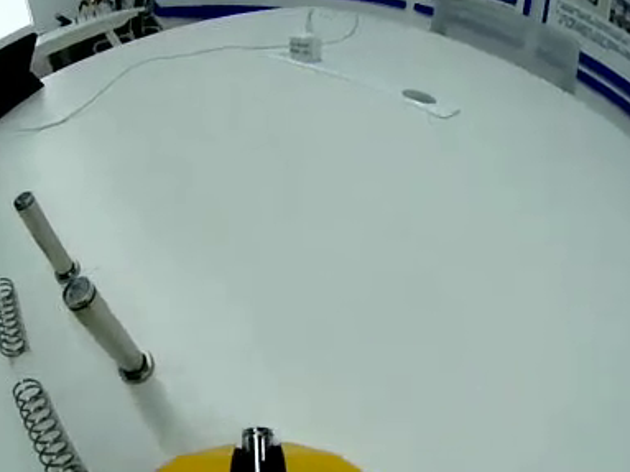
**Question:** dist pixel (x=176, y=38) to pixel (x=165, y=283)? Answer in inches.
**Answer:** Around 26.1 in.

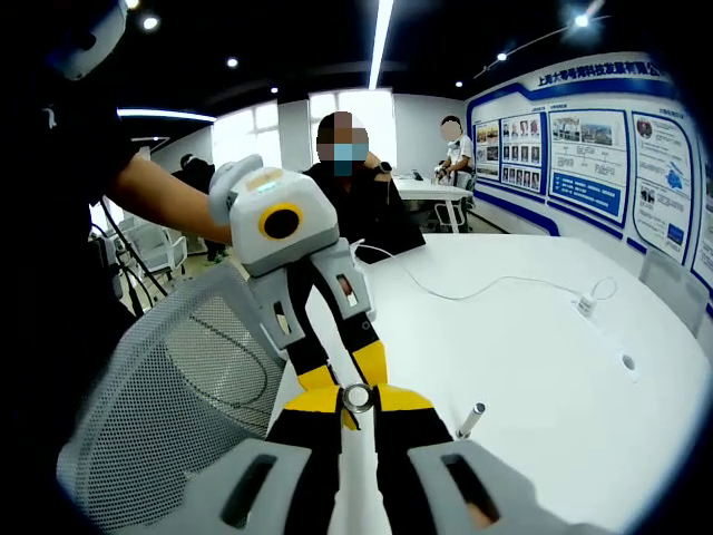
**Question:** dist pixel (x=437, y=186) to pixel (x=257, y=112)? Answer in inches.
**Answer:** Around 158.2 in.

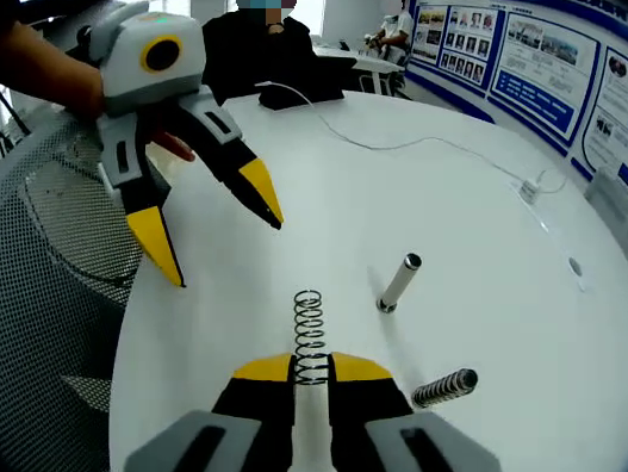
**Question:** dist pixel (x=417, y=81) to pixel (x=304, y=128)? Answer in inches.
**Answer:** Around 161.4 in.

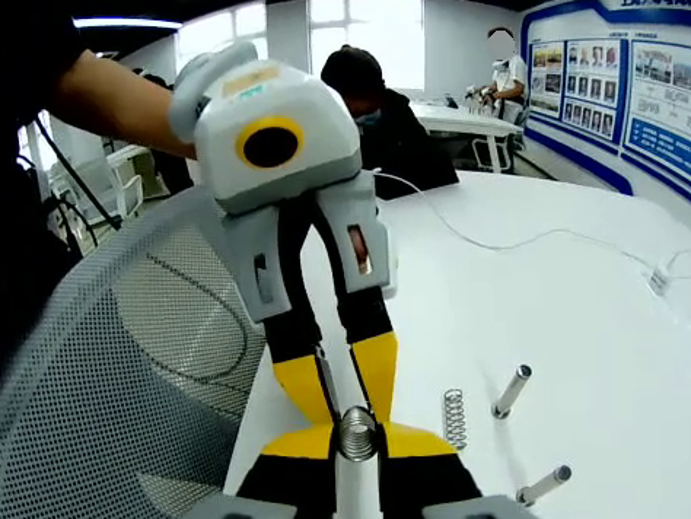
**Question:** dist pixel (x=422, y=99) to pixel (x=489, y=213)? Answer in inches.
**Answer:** Around 158.6 in.

